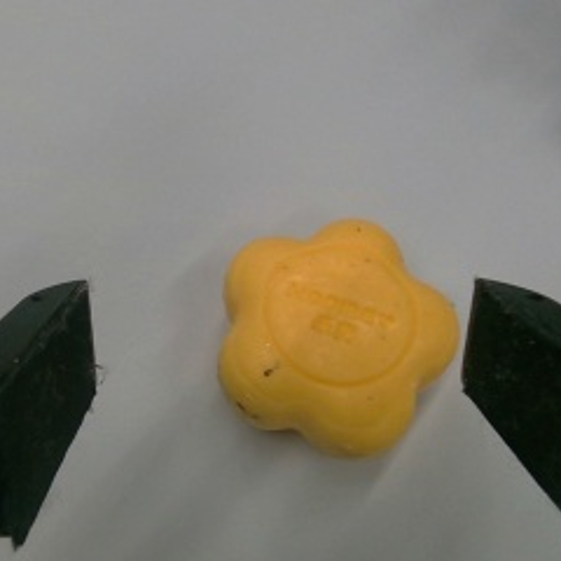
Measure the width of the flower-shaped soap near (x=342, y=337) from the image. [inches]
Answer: 2.3
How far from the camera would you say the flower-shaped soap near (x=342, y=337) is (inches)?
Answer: 5.0
